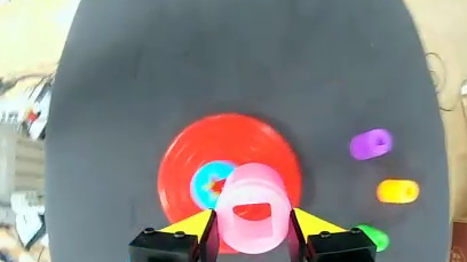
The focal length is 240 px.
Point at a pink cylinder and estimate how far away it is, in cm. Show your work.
Position in the image: (255, 183)
Endpoints: (215, 208), (290, 208)
Apparent span = 290 - 215 = 75 px
Actual span ≈ 3.6 cm
Distance from the camera = focal length × actual span / apparent span = 240 × 3.6 / 75 = 11.5 cm
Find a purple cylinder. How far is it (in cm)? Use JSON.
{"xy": [370, 144], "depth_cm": 26.9}
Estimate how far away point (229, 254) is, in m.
0.277
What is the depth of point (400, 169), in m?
0.303
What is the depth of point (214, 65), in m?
0.327
